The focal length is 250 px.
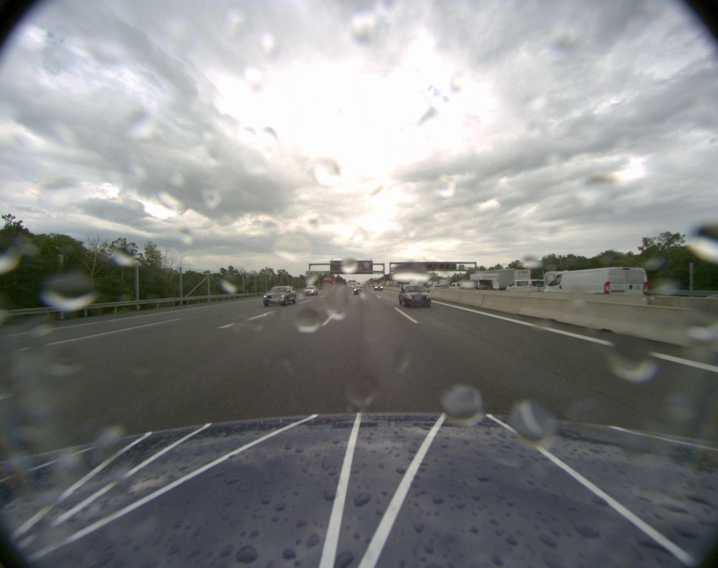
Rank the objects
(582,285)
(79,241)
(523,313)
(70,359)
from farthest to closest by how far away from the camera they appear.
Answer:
(79,241), (582,285), (523,313), (70,359)

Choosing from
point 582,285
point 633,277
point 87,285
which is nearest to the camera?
point 633,277

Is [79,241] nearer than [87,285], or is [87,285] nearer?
[87,285]

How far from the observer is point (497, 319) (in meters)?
10.2

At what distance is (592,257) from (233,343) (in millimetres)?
103934

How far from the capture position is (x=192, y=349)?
6.92m

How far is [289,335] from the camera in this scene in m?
8.45

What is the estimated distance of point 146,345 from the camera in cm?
758

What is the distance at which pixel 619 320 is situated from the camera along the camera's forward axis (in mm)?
6790

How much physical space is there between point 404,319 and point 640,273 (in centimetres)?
1237

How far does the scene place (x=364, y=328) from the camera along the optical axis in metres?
9.29

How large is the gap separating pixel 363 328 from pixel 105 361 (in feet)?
22.8

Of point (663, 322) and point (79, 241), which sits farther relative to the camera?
point (79, 241)

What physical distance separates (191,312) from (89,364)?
12.6m

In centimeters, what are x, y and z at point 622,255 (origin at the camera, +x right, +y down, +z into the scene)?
(6996, -827, 6739)

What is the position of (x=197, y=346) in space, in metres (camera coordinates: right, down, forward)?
(-4.64, 1.70, 7.19)

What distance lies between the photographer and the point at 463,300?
17.2 m

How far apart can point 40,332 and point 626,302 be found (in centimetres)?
2502

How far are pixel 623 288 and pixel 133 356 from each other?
1980cm

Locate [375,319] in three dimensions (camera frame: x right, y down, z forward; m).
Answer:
(0.65, 1.44, 11.05)

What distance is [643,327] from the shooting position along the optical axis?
6.22 metres

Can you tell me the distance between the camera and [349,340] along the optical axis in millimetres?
7346
